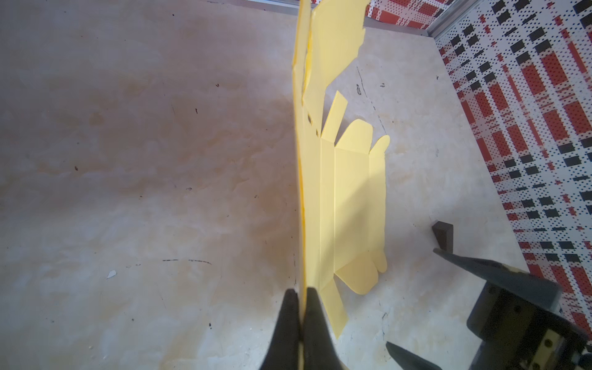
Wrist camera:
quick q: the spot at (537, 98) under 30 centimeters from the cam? No
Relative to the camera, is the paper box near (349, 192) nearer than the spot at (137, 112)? No
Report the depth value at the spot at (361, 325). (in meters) 0.296 meters
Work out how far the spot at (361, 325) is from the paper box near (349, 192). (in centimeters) 17.8 centimeters
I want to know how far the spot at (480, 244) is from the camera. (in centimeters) 46.7 centimeters
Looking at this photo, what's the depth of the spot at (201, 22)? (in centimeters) 29.7 centimeters
